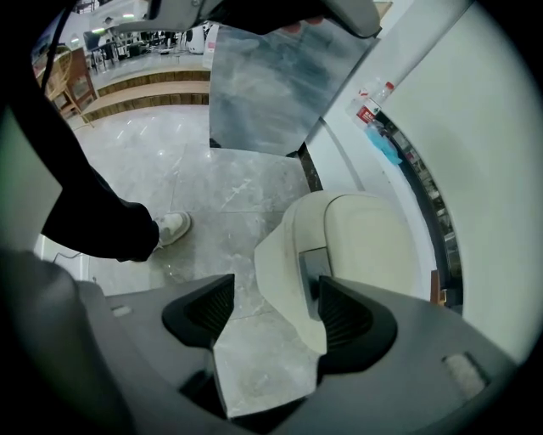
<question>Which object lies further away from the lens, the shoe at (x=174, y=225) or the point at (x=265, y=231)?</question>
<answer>The point at (x=265, y=231).</answer>
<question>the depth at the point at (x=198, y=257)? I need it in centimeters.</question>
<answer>39.3cm.</answer>
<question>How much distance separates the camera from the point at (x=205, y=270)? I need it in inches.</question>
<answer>15.1in.</answer>
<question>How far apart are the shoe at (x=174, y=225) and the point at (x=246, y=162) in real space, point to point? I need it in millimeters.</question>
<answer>466mm.</answer>
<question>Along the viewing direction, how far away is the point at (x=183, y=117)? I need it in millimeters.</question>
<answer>644mm.</answer>
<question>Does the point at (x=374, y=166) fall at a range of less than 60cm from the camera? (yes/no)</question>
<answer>Yes.</answer>
